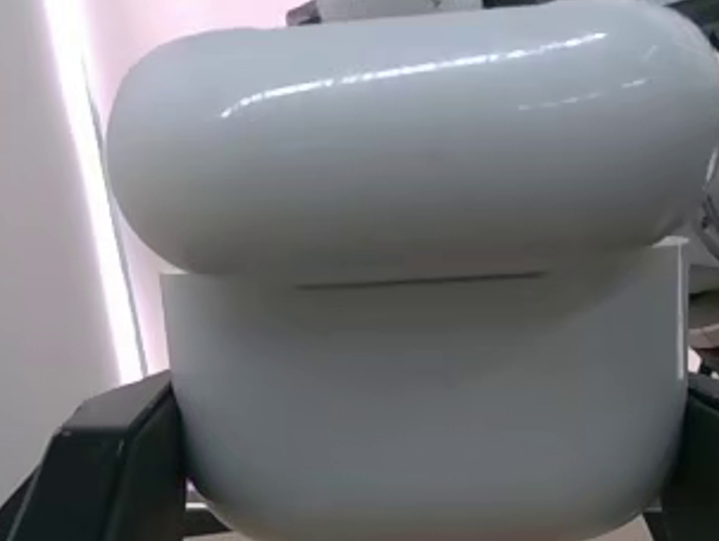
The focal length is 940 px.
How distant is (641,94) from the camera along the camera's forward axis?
0.072 m

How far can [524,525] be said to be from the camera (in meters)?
0.089

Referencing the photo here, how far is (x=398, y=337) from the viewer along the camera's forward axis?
0.085 metres

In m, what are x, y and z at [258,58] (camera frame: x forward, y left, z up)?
(0.075, 0.008, 0.016)

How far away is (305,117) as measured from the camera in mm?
72

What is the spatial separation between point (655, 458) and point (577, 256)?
0.023 m

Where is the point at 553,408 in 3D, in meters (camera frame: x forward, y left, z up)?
(0.085, -0.018, -0.013)

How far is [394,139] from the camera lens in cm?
7.2

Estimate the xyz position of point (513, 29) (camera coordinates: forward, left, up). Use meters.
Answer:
(0.075, -0.012, 0.018)

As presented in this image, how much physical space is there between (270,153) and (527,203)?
20mm

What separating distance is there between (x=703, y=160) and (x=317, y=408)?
0.039 m

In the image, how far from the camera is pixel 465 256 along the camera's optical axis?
7.6 centimetres

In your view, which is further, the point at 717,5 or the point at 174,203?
the point at 717,5

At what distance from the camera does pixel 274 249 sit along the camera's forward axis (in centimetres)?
7.6

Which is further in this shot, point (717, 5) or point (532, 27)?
point (717, 5)

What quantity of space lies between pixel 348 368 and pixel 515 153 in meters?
0.026

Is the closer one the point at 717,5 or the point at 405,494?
the point at 405,494

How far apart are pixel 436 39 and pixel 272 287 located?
2.6 cm

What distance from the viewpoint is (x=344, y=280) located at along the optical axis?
0.081m

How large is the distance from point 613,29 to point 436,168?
0.017m

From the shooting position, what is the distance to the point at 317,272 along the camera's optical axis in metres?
0.078
